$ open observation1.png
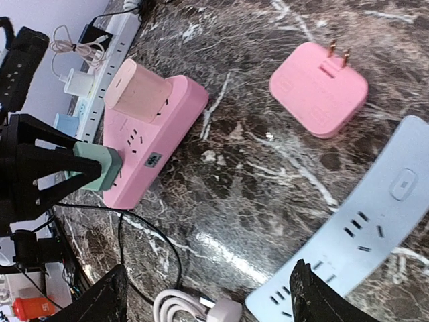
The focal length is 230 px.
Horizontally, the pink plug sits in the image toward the right.
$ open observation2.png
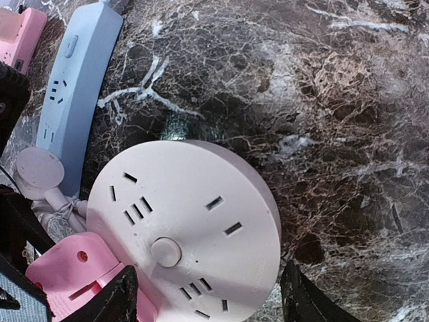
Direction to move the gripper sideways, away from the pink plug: right.
